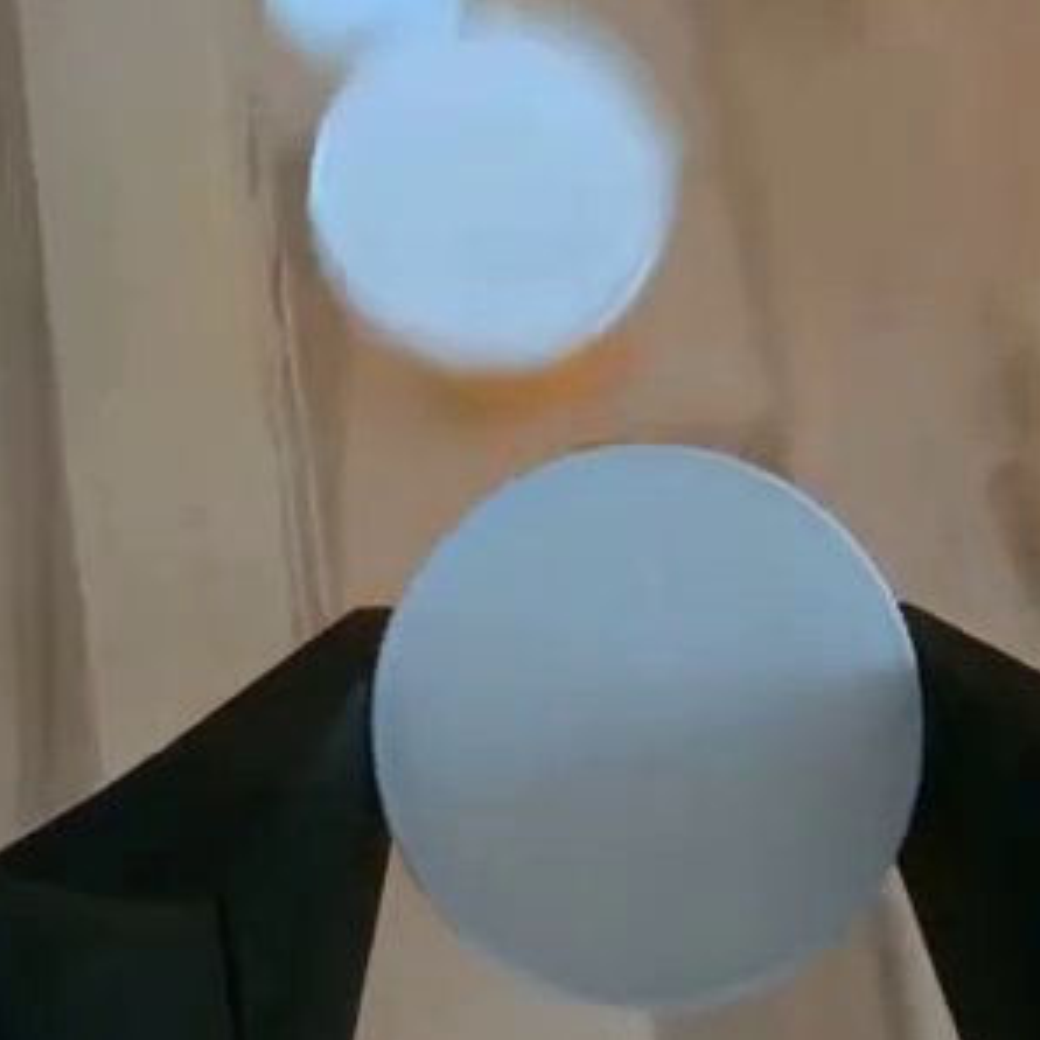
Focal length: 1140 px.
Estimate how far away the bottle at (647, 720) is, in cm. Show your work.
Physical size ≈ 4.4 cm
Opposite edges: (647, 446), (647, 1006)
Apparent size = 1006 − 446 = 560 px
Depth = focal length × physical size / apparent size = 1140 × 4.4 / 560 = 9.0 cm
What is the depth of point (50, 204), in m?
0.206
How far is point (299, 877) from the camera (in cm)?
7.2
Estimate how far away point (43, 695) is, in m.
0.197
